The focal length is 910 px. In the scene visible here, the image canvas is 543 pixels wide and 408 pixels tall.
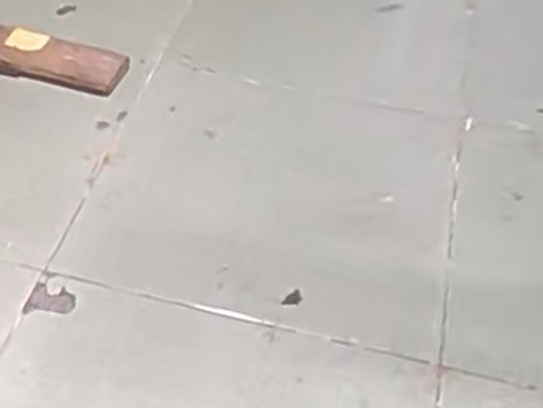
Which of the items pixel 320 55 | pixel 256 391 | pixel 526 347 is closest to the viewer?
pixel 256 391

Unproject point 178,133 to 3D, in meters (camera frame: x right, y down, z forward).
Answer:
(-0.120, -0.091, 1.169)

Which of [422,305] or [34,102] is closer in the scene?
[422,305]

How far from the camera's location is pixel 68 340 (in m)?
0.884

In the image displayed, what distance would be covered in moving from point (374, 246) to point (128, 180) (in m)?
0.295

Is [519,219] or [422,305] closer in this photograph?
[422,305]

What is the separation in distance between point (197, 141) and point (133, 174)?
112 mm

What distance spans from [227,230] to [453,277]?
0.252 metres

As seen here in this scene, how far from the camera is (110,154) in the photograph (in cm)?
109.6

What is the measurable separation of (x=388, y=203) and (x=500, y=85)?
0.598 m

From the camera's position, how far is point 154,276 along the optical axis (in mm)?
951

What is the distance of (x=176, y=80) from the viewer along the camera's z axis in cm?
124.2

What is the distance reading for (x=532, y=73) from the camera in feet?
5.247

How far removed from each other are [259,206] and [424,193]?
0.641 feet

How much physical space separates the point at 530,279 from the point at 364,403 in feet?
0.924

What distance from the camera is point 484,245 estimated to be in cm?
107.1

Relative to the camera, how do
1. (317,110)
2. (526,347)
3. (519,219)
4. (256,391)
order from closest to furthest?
(256,391), (526,347), (519,219), (317,110)

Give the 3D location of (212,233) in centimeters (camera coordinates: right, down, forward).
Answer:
(-6.7, 3.4, 102.5)

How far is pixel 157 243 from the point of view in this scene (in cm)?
99.4

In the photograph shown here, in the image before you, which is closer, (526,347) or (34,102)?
(526,347)

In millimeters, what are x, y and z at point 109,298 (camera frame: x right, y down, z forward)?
(-168, 98, 929)

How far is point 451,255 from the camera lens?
3.452ft

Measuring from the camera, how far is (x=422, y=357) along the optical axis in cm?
92.0
